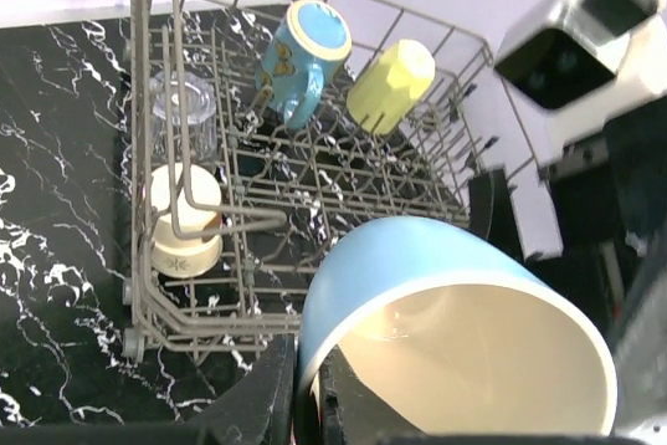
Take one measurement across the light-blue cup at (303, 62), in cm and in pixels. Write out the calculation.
Physical size: about 8.3 cm
Edge pixels: (270, 43), (331, 79)
Size in pixels = sqrt((331 - 270)^2 + (79 - 43)^2) = 71 px
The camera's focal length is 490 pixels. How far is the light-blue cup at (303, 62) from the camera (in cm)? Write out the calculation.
Depth = focal length * physical size / size in pixels = 490 * 8.3 / 71 = 57.3 cm
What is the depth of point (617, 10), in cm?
19.2
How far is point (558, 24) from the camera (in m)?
0.195
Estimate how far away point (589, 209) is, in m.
0.222
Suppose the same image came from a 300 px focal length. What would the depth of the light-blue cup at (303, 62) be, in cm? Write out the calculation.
Depth = focal length * physical size / size in pixels = 300 * 8.3 / 71 = 35.1 cm
